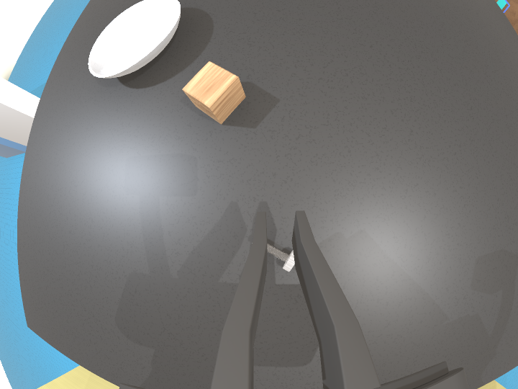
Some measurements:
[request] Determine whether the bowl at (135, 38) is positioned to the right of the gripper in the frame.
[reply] no
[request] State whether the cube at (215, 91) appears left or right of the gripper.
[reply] left
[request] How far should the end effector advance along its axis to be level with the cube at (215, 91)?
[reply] 3.0 in
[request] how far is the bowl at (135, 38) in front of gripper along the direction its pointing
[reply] 7.6 in
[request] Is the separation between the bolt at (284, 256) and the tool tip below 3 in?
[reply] yes
